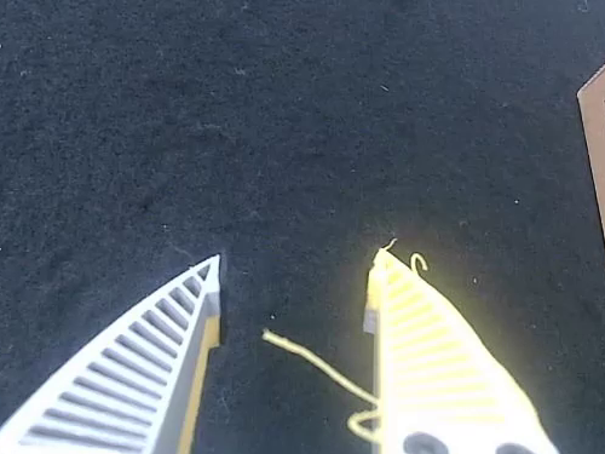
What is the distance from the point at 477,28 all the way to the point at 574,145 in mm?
79

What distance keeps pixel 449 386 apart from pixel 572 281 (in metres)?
0.164

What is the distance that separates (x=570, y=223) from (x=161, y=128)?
179 millimetres

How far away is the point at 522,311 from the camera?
0.220 metres

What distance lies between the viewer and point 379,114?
24.7 cm

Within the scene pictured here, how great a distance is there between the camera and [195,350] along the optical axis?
10.6 centimetres

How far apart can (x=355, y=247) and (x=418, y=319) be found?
105 millimetres

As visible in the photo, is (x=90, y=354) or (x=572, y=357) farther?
(x=572, y=357)

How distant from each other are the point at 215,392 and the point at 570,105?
0.726 feet

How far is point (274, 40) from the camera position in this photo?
0.825 feet

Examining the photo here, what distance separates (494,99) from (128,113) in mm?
171

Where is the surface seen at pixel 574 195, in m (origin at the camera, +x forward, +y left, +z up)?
(0.253, -0.122, 0.014)

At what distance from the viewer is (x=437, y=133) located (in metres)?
0.250

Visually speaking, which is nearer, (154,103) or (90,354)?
(90,354)

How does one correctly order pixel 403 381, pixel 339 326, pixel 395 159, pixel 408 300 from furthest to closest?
pixel 395 159, pixel 339 326, pixel 408 300, pixel 403 381

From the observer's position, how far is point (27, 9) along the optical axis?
22.6 centimetres

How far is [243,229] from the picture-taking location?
205 millimetres

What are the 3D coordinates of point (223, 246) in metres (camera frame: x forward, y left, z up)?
(0.200, 0.029, -0.007)

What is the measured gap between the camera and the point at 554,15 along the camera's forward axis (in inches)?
12.16

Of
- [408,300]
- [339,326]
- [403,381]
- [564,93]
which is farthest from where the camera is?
[564,93]

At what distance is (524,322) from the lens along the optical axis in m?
0.218

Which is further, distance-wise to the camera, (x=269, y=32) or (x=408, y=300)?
(x=269, y=32)

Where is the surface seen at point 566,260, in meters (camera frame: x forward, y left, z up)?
(0.235, -0.110, -0.014)
